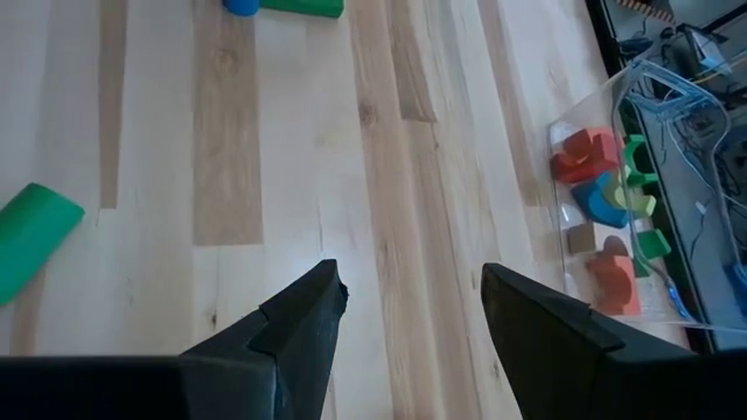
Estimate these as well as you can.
Operator: In a straight line, how far is the blue block located at <598, 209> from the fingertips (cm)?
Robot: about 39.2 cm
Operator: State the lateral offset of the green cylinder with respect to the gripper tips. Report lengths in cm.
Robot: left: 18.8 cm
Operator: Project the fingertip-to-green cylinder vector onto the approach axis: how long is it (cm)?
Robot: about 8.9 cm
